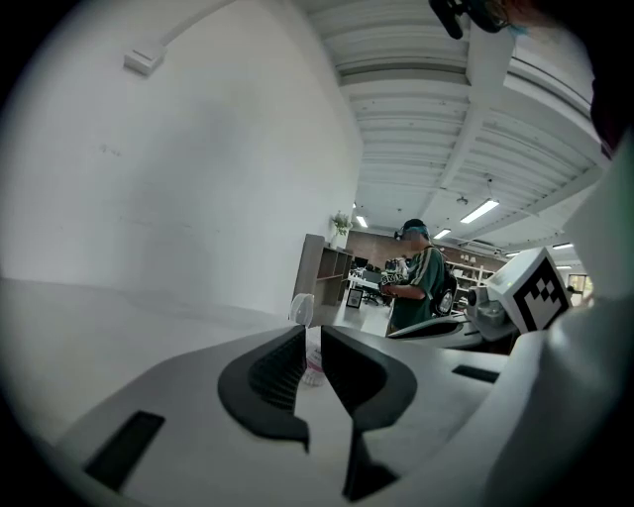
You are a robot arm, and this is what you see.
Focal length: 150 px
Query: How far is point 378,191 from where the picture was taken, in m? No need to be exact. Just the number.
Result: 3.31
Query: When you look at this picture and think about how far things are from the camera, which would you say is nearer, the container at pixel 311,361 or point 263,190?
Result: container at pixel 311,361
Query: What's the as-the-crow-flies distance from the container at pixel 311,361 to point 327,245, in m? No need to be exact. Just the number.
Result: 1.12
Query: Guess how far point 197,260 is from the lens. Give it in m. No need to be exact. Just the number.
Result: 0.40
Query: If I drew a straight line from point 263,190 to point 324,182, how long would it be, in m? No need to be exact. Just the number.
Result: 0.59
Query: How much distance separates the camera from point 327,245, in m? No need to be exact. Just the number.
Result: 1.26
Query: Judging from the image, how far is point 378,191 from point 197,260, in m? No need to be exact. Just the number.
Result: 3.78
